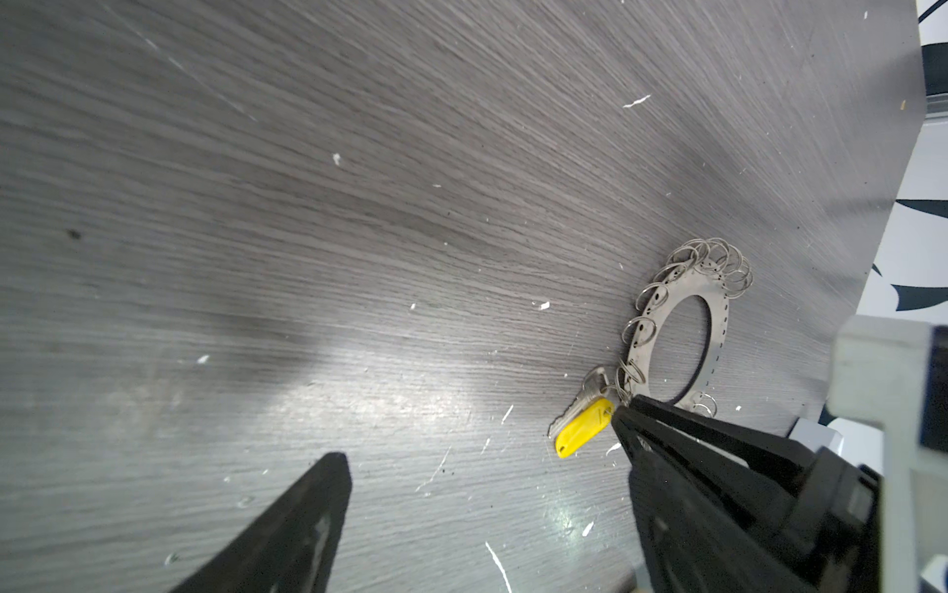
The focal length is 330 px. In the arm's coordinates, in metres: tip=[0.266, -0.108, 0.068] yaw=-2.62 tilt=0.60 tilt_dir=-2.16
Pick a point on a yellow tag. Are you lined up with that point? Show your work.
Yellow tag: at (594, 418)
Going straight down, the gripper lands at: (411, 383)
Error right in the image ≈ 0.117 m
Error up in the image ≈ -0.053 m
Image right, in the arm's axes = (cos(yaw), sin(yaw)) = (cos(-2.62), sin(-2.62)) = (-0.867, -0.498)
Image up, in the arm's axes = (-sin(yaw), cos(yaw)) = (0.498, -0.867)
Move = error right × image right + error up × image up = 0.117 × (-0.867, -0.498) + (-0.053) × (0.498, -0.867) = (-0.128, -0.012) m
New position = tip + move = (0.266, -0.108) + (-0.128, -0.012) = (0.138, -0.120) m
Length of the move = √((-0.128)² + (-0.012)²) = 0.129 m
Lined up (within 0.02 m)? 0.129 ≥ 0.02, so no
